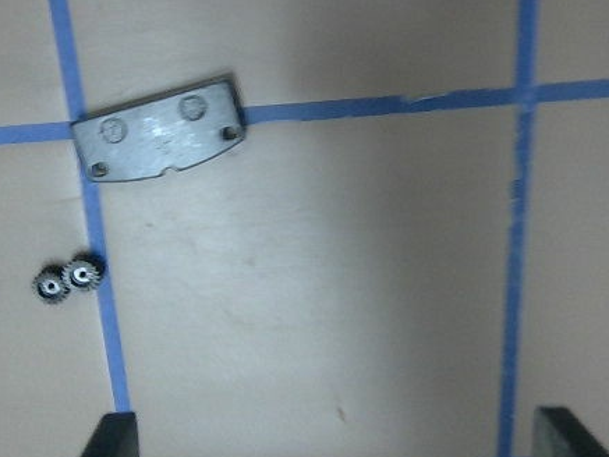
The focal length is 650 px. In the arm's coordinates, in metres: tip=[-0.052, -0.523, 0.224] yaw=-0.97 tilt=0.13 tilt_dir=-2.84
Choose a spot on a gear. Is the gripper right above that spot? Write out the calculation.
Gear: pixel (84, 275)
Going straight down, the gripper lands at: (319, 203)
Gap right in the picture ≈ -0.137 m
Gap up in the picture ≈ -0.039 m
Picture right, in the arm's axes = (cos(yaw), sin(yaw)) = (cos(-0.97), sin(-0.97)) = (0.565, -0.825)
Picture up, in the arm's axes = (-sin(yaw), cos(yaw)) = (0.825, 0.565)
Move = gap right × picture right + gap up × picture up = -0.137 × (0.565, -0.825) + (-0.039) × (0.825, 0.565) = (-0.110, 0.091) m
New position = tip + move = (-0.052, -0.523) + (-0.110, 0.091) = (-0.162, -0.432) m
Length of the move = √((-0.110)² + 0.091²) = 0.143 m
Lined up (within 0.02 m)? 0.143 ≥ 0.02, so no
